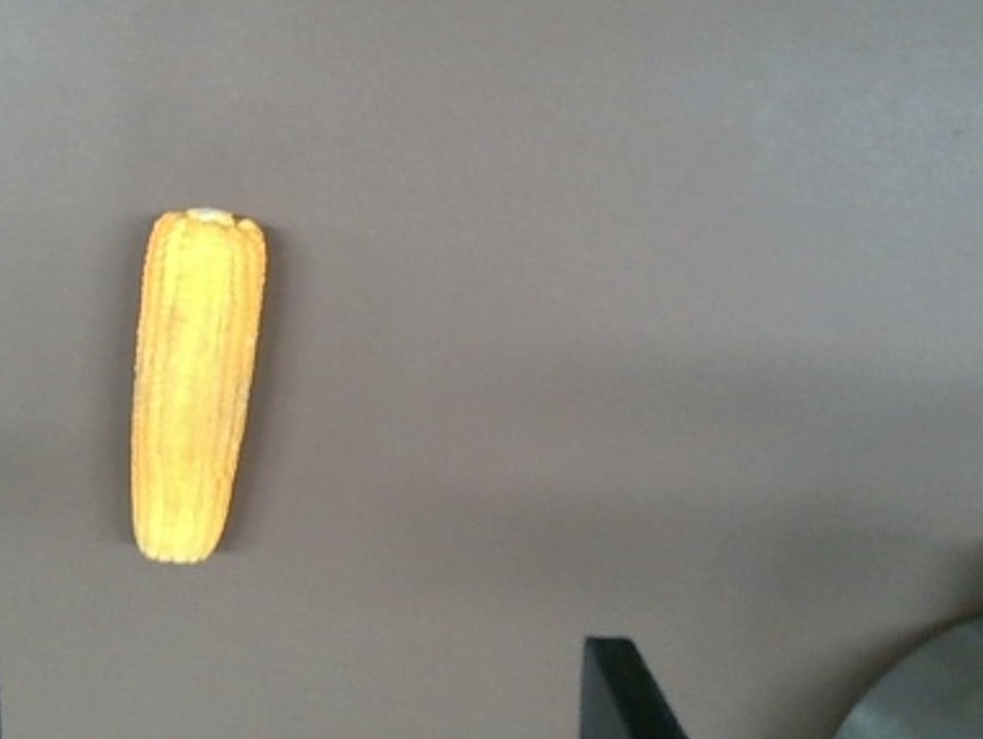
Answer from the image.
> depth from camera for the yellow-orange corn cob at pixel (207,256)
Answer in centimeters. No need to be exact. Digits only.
41
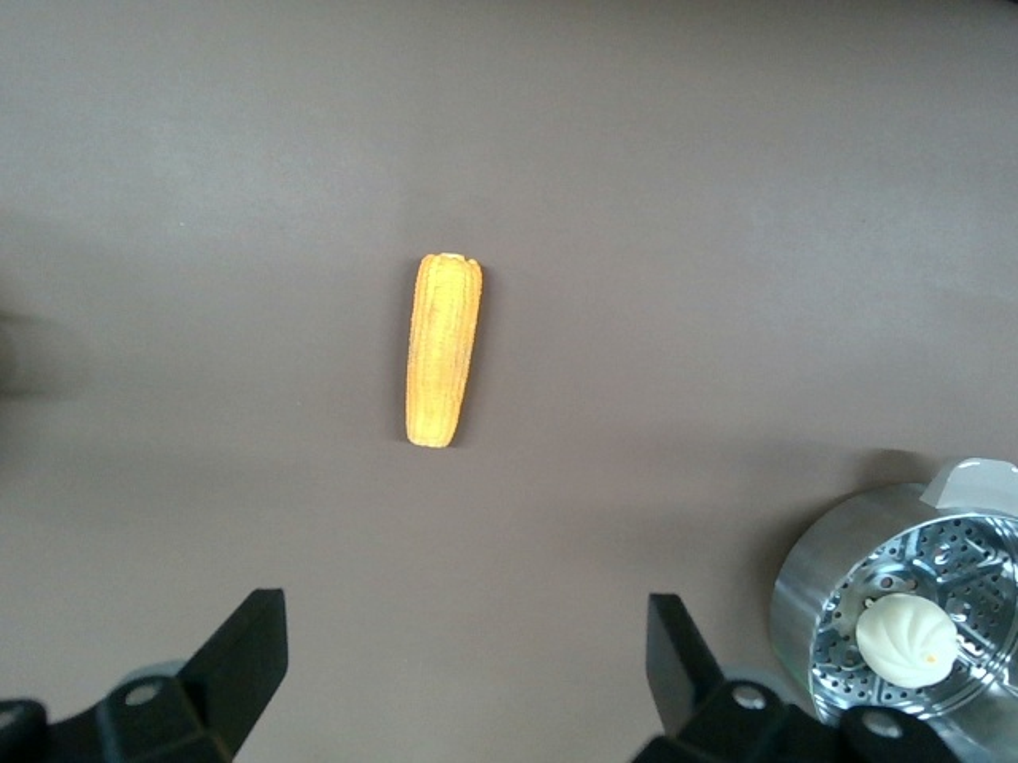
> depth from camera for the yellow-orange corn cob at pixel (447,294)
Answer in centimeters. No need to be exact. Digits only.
47
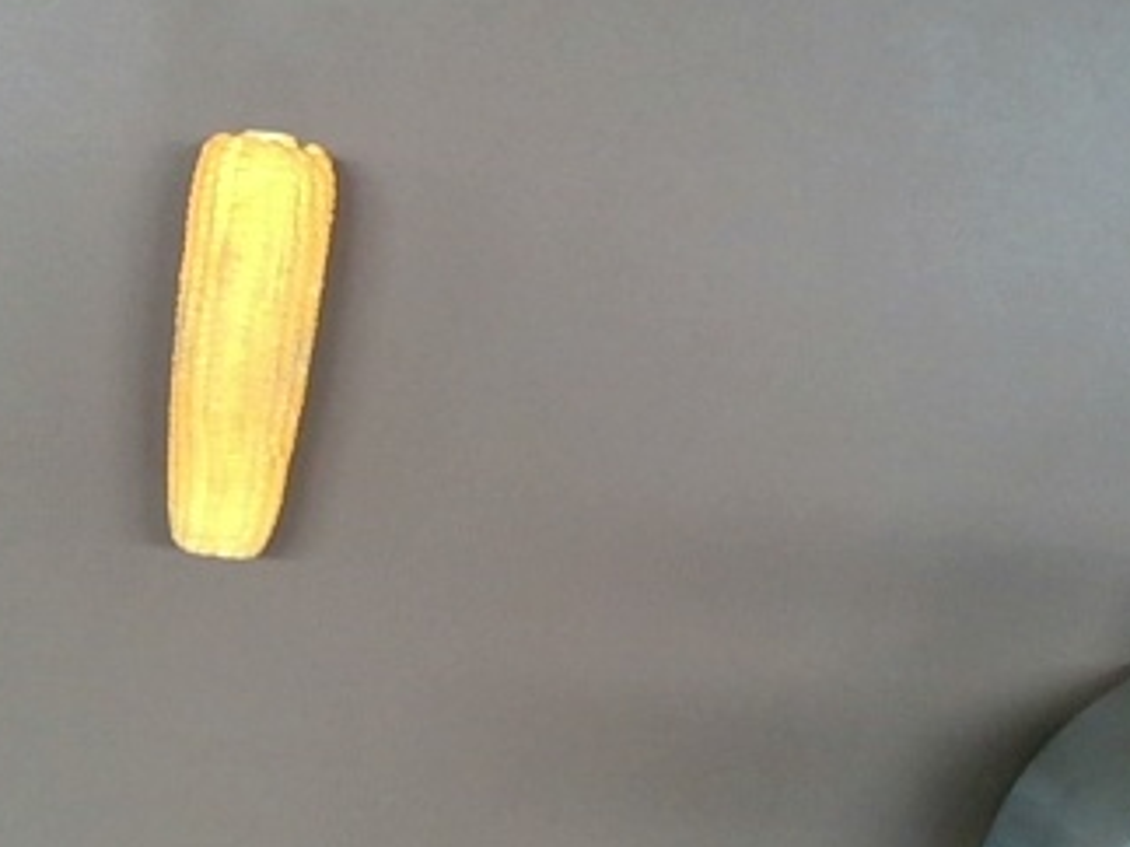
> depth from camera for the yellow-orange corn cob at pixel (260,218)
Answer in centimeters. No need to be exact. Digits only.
47
